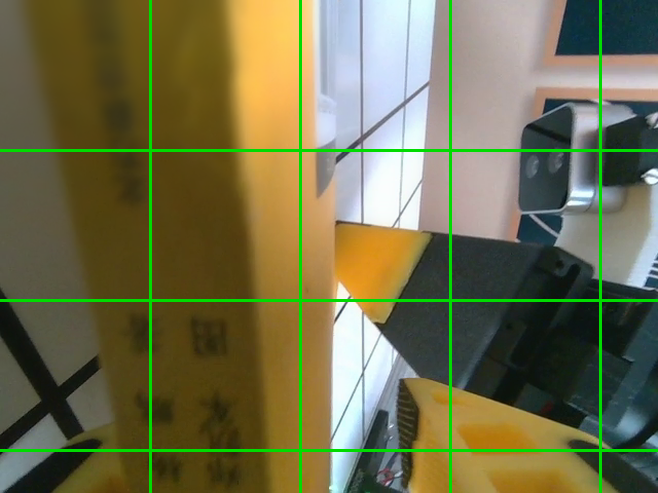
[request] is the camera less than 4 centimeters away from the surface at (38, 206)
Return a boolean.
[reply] False
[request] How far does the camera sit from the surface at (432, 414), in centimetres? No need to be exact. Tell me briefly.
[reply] 7 centimeters.
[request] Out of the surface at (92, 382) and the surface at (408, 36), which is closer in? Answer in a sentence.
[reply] The surface at (92, 382) is closer to the camera.
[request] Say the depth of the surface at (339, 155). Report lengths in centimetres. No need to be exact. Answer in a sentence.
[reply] It's about 22 centimeters away.
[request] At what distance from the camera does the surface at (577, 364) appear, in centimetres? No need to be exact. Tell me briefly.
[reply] Somewhere near 12 centimeters.
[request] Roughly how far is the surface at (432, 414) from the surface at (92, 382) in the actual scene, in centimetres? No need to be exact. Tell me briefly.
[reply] Somewhere around 8 centimeters.
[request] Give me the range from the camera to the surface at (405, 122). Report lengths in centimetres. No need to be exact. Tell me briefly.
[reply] 33 centimeters from the camera.
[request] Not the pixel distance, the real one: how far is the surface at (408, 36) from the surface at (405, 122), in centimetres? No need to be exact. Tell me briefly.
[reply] About 6 centimeters apart.
